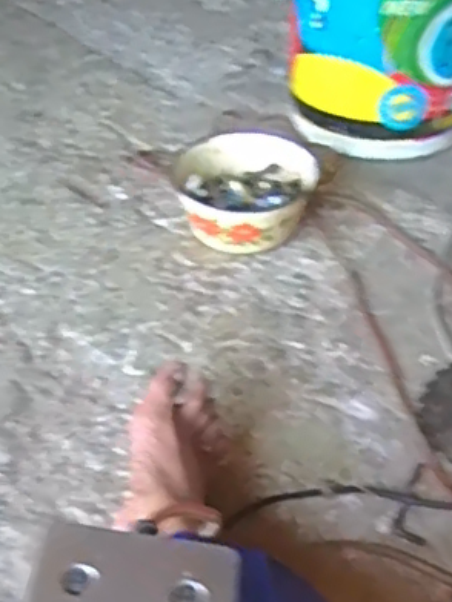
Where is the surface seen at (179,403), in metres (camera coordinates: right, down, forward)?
(-0.045, 0.097, 0.815)

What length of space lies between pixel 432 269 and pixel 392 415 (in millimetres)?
246

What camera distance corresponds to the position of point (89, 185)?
123.0 centimetres

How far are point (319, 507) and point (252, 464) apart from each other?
8.2cm

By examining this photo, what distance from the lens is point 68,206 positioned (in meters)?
1.179

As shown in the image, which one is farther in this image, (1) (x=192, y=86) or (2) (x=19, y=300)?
(1) (x=192, y=86)

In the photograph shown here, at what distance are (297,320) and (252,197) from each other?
0.561 ft

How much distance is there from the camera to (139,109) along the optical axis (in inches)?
54.77

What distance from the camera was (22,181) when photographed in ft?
4.053

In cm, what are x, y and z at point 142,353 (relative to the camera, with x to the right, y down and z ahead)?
(-9.6, 6.1, 98.1)

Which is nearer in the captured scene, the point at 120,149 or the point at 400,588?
the point at 400,588

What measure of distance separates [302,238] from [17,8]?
88.6 cm

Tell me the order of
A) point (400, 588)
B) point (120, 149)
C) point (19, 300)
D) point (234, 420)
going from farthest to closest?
point (120, 149), point (19, 300), point (234, 420), point (400, 588)

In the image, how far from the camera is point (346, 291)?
105.7 centimetres

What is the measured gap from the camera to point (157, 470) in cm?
75.8

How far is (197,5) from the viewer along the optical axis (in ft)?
5.750

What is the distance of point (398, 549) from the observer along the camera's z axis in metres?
0.786

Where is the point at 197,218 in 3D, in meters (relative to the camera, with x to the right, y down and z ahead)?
(-0.037, -0.104, 1.091)

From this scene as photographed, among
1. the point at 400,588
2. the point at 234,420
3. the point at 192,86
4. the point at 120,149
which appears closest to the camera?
the point at 400,588

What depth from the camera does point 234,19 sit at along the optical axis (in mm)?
1712

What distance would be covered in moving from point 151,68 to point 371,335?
0.735 m

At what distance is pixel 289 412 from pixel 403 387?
125mm
